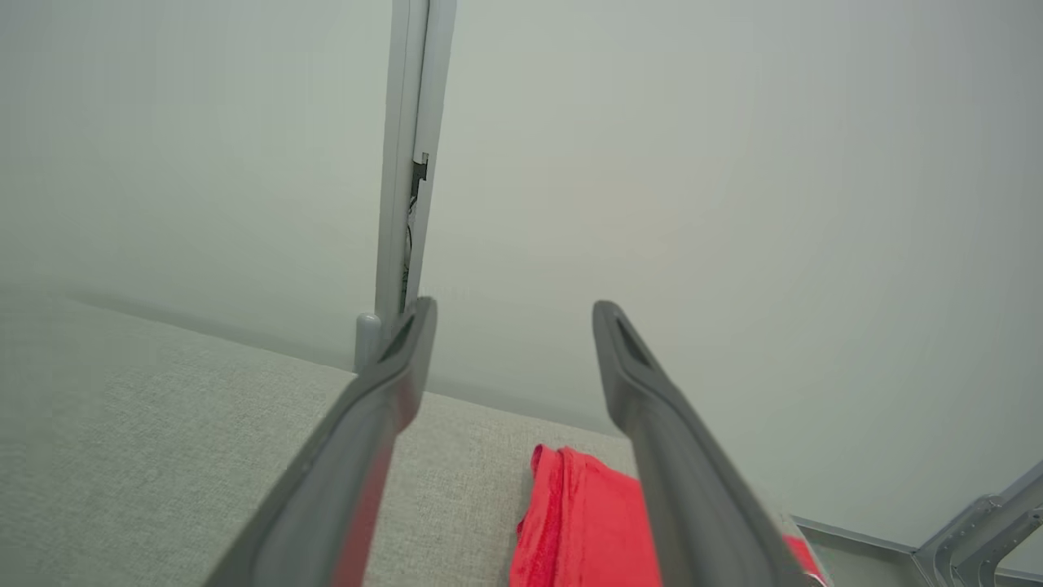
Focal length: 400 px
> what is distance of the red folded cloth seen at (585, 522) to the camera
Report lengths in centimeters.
That's 23.4 centimeters.
